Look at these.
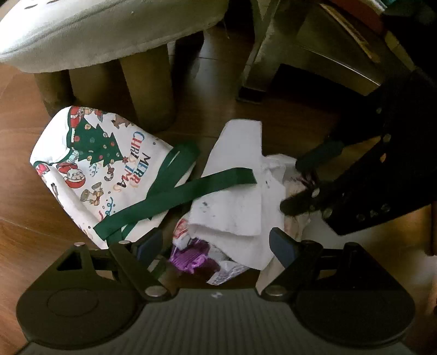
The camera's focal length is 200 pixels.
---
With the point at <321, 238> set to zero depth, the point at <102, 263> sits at -0.126 m.
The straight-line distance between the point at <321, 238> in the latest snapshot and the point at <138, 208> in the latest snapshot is 0.197 m.
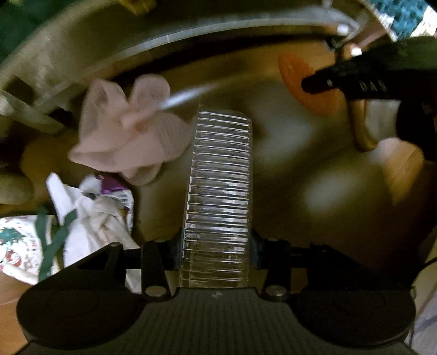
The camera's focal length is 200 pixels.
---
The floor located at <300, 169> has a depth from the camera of 0.307 m.
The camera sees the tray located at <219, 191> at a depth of 0.135 m.
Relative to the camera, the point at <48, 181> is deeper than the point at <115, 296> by 0.168 m.
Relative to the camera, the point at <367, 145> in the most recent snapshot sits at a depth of 0.334 m.
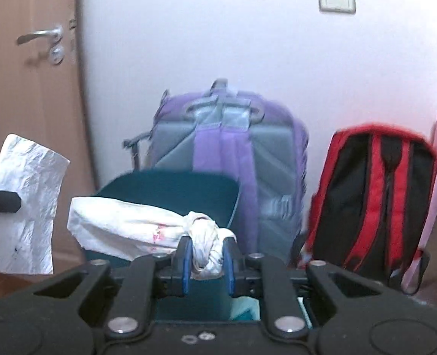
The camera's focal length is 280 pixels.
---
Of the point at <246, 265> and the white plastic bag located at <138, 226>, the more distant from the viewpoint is the white plastic bag located at <138, 226>.
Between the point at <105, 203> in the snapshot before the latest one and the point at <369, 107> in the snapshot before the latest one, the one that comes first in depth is the point at <105, 203> in the snapshot before the latest one.
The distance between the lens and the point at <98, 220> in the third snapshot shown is 0.155 m.
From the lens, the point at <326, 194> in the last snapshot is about 0.570 m away.
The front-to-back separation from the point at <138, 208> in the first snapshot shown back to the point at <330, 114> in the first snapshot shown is 0.099 m.
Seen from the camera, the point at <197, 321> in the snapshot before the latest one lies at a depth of 0.047 m.
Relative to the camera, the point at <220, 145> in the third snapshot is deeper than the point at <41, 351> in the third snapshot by 0.459 m.
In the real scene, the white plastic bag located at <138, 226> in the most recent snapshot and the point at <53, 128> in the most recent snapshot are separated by 0.762 m, point to point.
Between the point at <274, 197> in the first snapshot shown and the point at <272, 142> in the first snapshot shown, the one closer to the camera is the point at <274, 197> in the first snapshot shown.
